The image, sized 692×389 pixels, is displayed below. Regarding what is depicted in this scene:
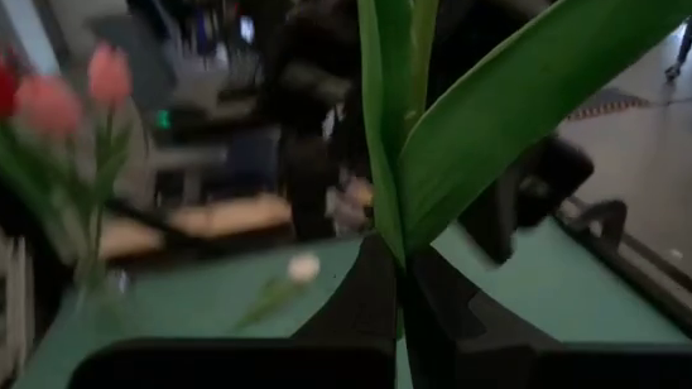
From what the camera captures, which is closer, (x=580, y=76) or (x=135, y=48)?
(x=580, y=76)

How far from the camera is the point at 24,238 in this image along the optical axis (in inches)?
20.72

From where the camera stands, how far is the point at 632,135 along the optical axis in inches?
108.26

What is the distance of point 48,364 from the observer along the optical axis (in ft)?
1.588

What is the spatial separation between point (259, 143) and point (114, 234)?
711mm

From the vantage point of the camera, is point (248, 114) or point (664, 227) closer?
point (248, 114)

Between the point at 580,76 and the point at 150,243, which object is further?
the point at 150,243

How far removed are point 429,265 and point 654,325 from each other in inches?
19.69

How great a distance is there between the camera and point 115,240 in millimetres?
660

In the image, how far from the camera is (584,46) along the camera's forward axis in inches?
3.35

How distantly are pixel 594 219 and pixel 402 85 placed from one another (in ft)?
1.941

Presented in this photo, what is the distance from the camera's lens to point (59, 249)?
56.3cm

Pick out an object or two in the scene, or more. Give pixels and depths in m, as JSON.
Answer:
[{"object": "leaves", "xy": [507, 94], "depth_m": 0.090}]

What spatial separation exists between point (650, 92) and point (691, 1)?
422.3 cm

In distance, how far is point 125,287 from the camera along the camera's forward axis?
46.0 cm

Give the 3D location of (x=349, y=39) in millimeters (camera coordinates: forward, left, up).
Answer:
(180, -1, 68)

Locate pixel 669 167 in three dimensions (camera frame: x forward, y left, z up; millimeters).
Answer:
(2371, -1938, 162)

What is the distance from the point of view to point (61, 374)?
1.544 feet
